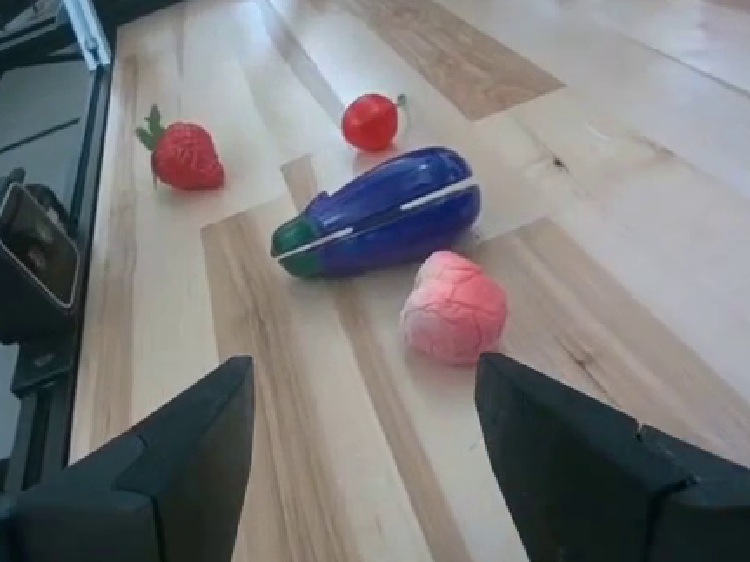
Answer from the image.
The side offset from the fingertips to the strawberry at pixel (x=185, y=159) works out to 71 mm to the left.
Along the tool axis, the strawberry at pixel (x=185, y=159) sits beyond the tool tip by 173 mm.
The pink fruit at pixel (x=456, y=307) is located 51 mm from the end effector's fingertips.
